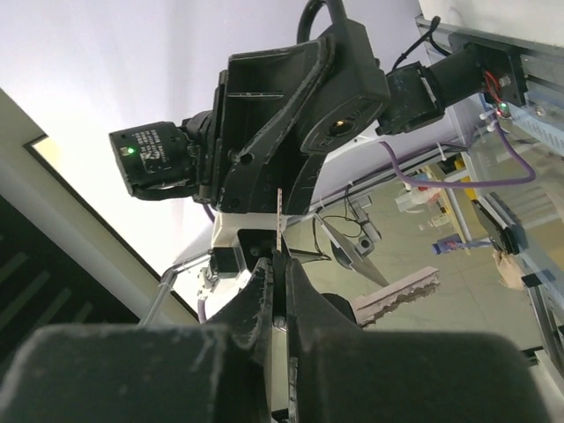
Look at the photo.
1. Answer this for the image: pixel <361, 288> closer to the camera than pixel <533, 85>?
nope
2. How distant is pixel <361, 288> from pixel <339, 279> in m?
0.25 m
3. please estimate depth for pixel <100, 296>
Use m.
2.53 m
